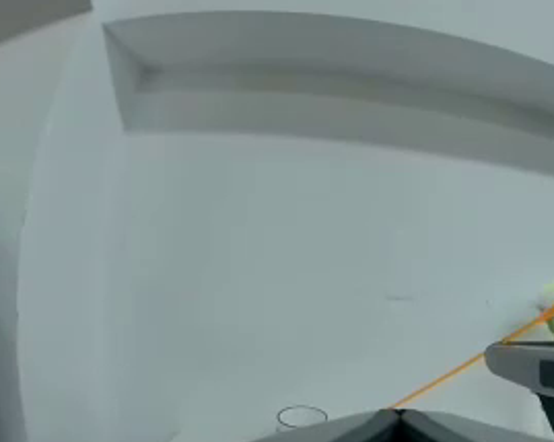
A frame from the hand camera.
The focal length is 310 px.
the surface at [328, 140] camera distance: 23.0 inches
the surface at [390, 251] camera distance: 20.6 inches
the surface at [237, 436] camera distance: 20.4 inches
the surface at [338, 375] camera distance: 19.9 inches
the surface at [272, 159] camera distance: 23.6 inches
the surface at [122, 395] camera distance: 22.8 inches
